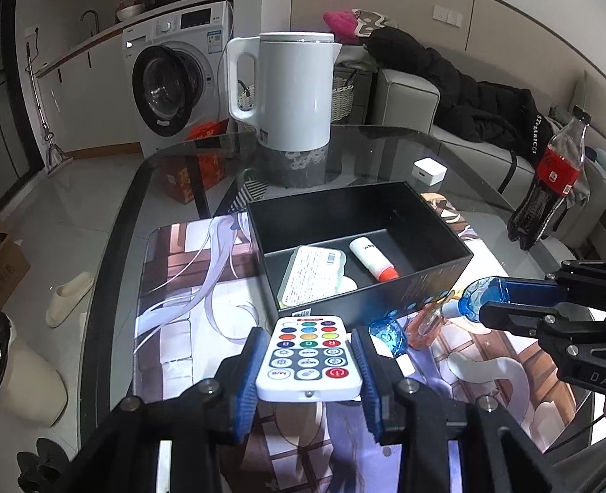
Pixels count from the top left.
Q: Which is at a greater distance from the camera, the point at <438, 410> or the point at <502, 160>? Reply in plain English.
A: The more distant is the point at <502, 160>.
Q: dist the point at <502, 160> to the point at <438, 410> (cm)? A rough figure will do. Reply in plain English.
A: Around 115 cm.
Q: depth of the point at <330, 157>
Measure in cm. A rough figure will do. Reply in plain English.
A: Depth: 47 cm.
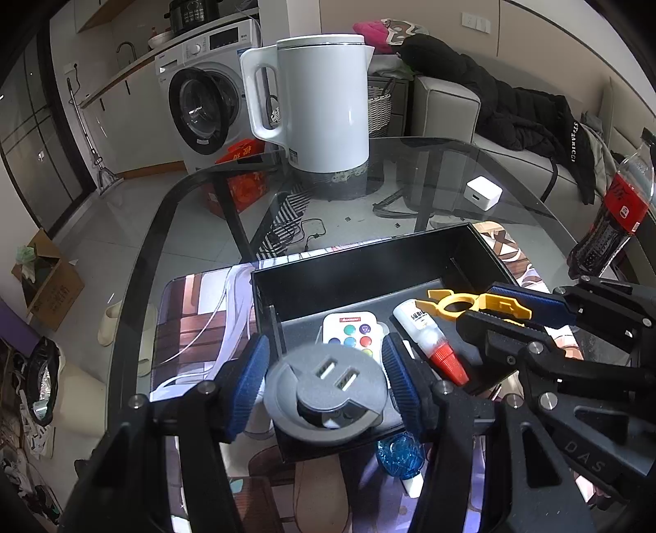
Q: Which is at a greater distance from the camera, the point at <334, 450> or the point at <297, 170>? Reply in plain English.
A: The more distant is the point at <297, 170>.
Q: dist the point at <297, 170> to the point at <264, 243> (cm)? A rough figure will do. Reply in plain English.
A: Around 18 cm.
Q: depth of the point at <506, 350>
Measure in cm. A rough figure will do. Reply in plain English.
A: Depth: 8 cm.
